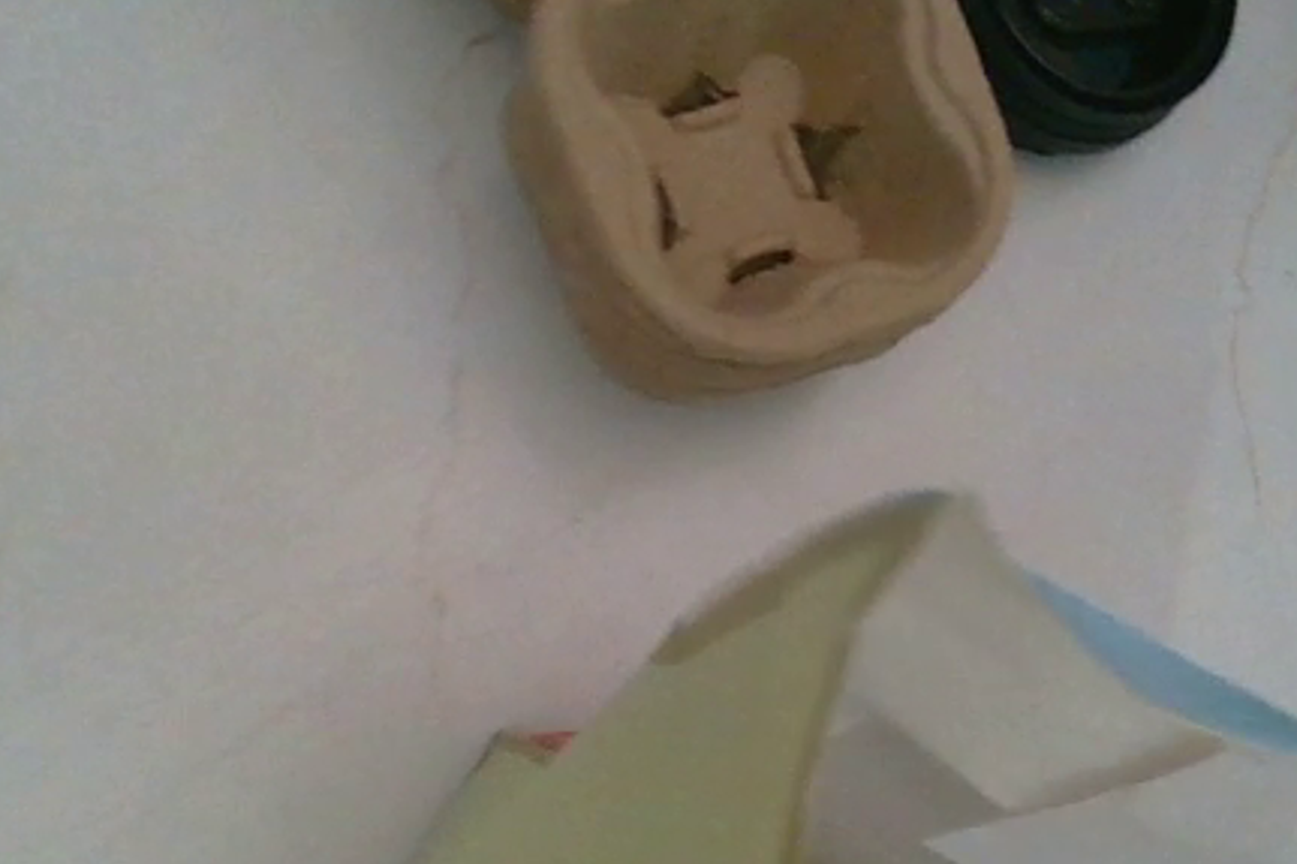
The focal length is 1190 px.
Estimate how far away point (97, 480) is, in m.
0.297
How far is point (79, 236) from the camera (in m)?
0.301
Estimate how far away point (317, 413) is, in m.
0.313
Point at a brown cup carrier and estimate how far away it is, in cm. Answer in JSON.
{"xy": [756, 142], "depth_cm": 30.8}
